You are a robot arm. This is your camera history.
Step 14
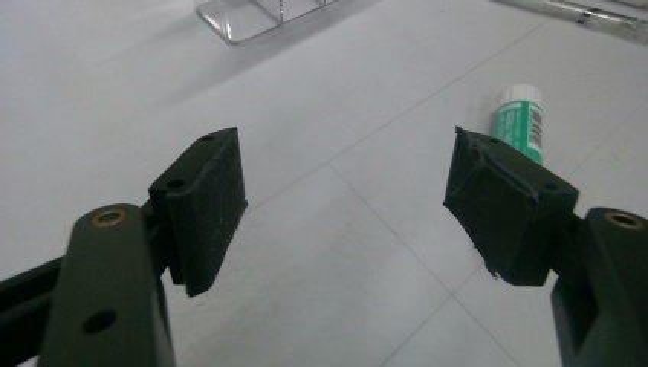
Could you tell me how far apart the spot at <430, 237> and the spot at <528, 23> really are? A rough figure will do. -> Somewhere around 8 inches.
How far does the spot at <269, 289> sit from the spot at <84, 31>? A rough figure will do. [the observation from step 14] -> Around 9 inches.
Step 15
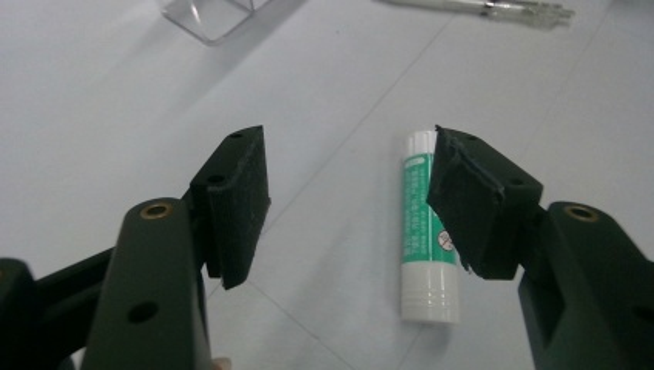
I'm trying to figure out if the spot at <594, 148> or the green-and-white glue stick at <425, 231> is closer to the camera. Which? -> The green-and-white glue stick at <425, 231> is in front.
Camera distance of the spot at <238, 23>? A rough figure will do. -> Roughly 10 inches from the viewpoint.
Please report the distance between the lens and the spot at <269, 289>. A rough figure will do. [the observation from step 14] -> 6 inches, roughly.
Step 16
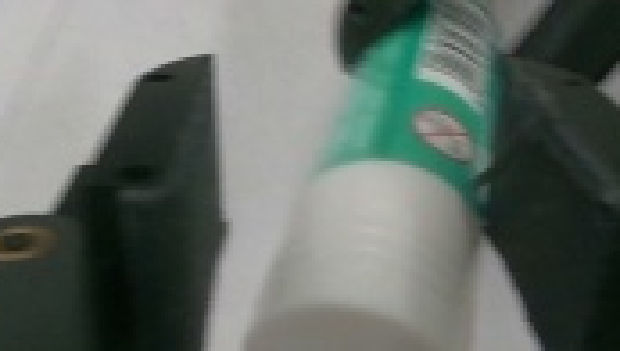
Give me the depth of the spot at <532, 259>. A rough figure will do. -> It's 4 inches away.
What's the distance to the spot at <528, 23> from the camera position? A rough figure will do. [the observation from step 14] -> 10 inches from the camera.
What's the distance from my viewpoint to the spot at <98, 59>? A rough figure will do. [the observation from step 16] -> That's 7 inches.
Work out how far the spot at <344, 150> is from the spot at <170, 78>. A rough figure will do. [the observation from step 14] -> 5 inches or so.
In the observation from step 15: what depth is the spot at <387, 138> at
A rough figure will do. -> Maybe 8 inches.
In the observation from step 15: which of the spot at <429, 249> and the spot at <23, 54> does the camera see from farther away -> It's the spot at <23, 54>.
